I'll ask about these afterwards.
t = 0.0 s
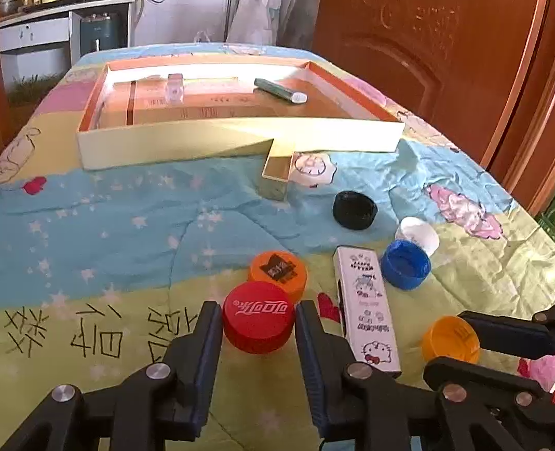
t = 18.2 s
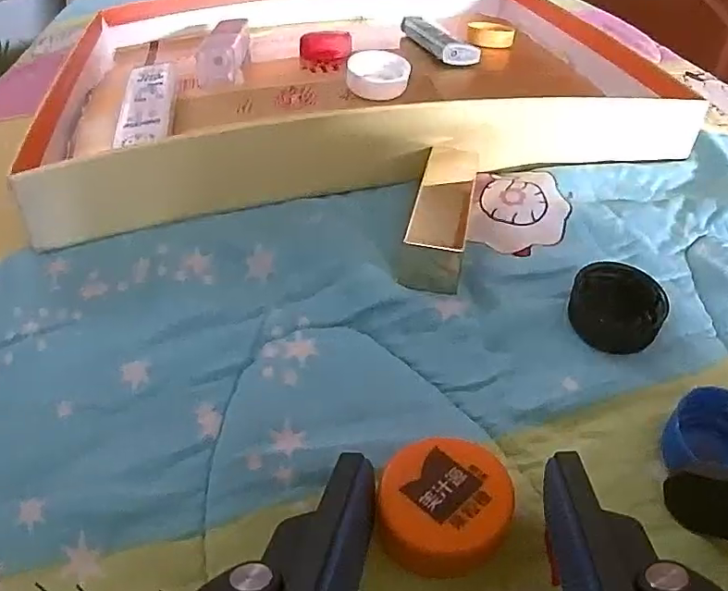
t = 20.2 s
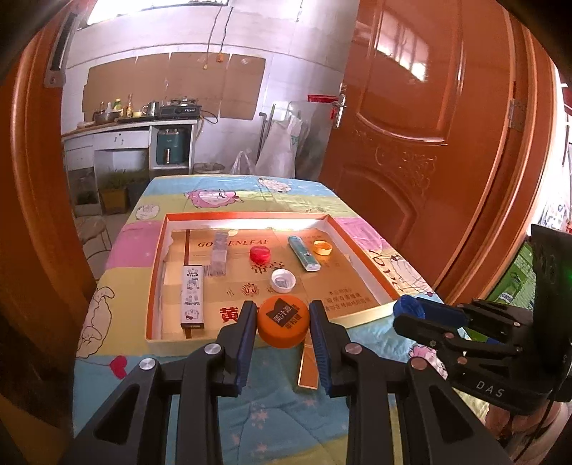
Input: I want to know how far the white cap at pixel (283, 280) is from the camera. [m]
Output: 0.274 m
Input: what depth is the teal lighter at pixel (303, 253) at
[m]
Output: 0.326 m
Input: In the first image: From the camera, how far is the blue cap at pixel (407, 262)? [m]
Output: 0.189 m
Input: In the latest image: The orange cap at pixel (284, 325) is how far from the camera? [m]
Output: 0.112 m
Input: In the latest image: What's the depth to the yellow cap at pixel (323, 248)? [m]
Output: 0.364 m
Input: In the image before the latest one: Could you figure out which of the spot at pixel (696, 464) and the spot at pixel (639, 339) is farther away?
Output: The spot at pixel (639, 339)
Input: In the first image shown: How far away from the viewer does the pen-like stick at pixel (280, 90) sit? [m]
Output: 0.357 m
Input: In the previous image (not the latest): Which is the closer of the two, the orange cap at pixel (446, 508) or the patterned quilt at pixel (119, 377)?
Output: The orange cap
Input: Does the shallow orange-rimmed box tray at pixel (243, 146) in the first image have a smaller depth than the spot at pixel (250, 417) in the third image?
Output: No
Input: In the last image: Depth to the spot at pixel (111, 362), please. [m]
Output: 0.142 m
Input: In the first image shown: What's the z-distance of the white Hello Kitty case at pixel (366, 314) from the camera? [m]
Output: 0.148 m
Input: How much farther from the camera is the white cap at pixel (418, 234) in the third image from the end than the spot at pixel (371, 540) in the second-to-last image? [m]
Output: 0.083 m
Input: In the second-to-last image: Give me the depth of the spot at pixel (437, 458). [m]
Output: 0.119 m
